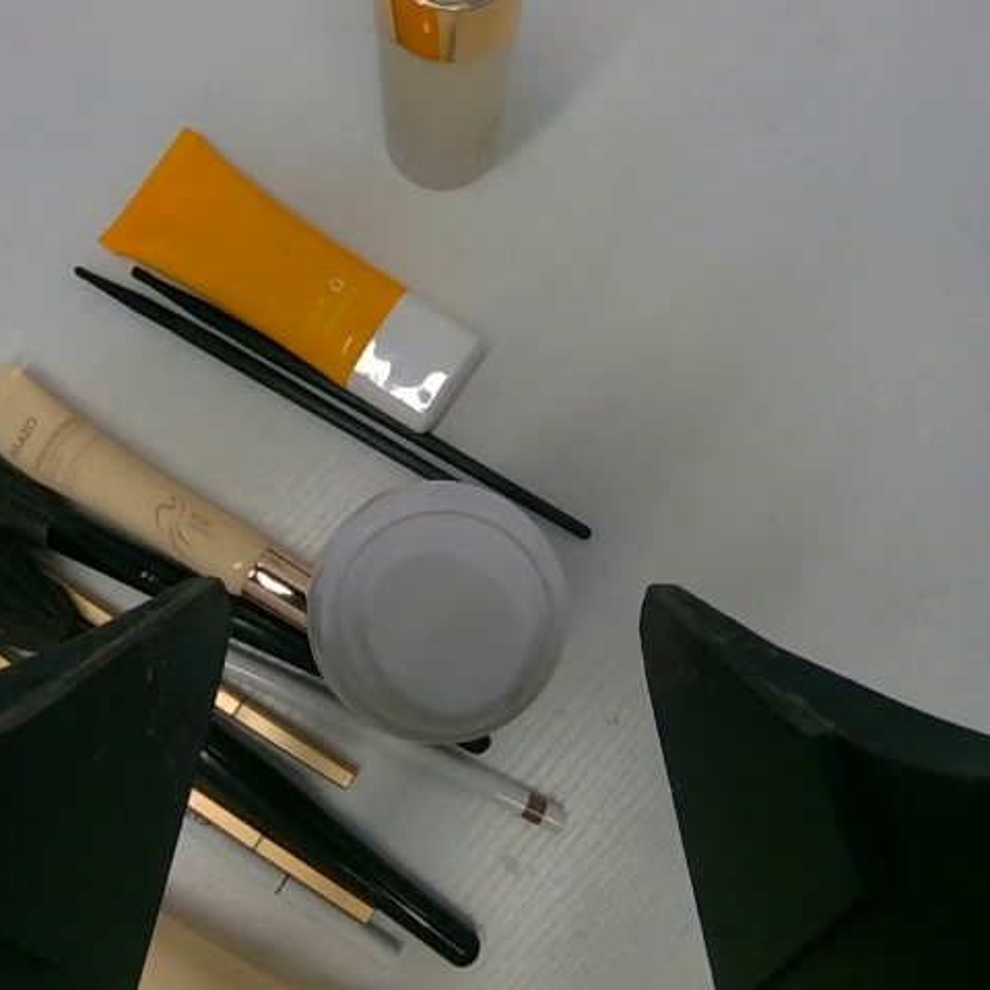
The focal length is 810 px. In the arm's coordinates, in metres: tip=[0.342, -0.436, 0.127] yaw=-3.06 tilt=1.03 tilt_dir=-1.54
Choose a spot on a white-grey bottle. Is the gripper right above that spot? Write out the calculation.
White-grey bottle: at (434, 642)
Where the gripper would land: (434, 599)
Gap right in the picture ≈ -0.003 m
Gap up in the picture ≈ -0.007 m
Picture right, in the arm's axes = (cos(yaw), sin(yaw)) = (cos(-3.06), sin(-3.06)) = (-0.997, -0.082)
Picture up, in the arm's axes = (-sin(yaw), cos(yaw)) = (0.082, -0.997)
Move = gap right × picture right + gap up × picture up = -0.003 × (-0.997, -0.082) + (-0.007) × (0.082, -0.997) = (0.002, 0.007) m
Target = tip + move = (0.342, -0.436) + (0.002, 0.007) = (0.344, -0.429) m
Distance to move = √(0.002² + 0.007²) = 0.007 m
Lined up (within 0.02 m)? 0.007 < 0.02, so yes
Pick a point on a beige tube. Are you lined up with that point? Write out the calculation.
Beige tube: at (91, 475)
Where the gripper would land: (434, 599)
Gap right in the picture ≈ -0.094 m
Gap up in the picture ≈ 0.037 m
Picture right, in the arm's axes = (cos(yaw), sin(yaw)) = (cos(-3.06), sin(-3.06)) = (-0.997, -0.082)
Picture up, in the arm's axes = (-sin(yaw), cos(yaw)) = (0.082, -0.997)
Move = gap right × picture right + gap up × picture up = -0.094 × (-0.997, -0.082) + 0.037 × (0.082, -0.997) = (0.097, -0.029) m
Target = tip + move = (0.342, -0.436) + (0.097, -0.029) = (0.439, -0.465) m
Distance to move = √(0.097² + (-0.029)²) = 0.101 m
Lined up (within 0.02 m)? 0.101 ≥ 0.02, so no
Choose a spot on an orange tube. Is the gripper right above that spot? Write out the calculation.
Orange tube: at (256, 248)
Where the gripper would land: (434, 599)
Gap right in the picture ≈ -0.050 m
Gap up in the picture ≈ 0.104 m
Picture right, in the arm's axes = (cos(yaw), sin(yaw)) = (cos(-3.06), sin(-3.06)) = (-0.997, -0.082)
Picture up, in the arm's axes = (-sin(yaw), cos(yaw)) = (0.082, -0.997)
Move = gap right × picture right + gap up × picture up = -0.050 × (-0.997, -0.082) + 0.104 × (0.082, -0.997) = (0.058, -0.100) m
Target = tip + move = (0.342, -0.436) + (0.058, -0.100) = (0.400, -0.536) m
Distance to move = √(0.058² + (-0.100)²) = 0.116 m
Lined up (within 0.02 m)? 0.116 ≥ 0.02, so no
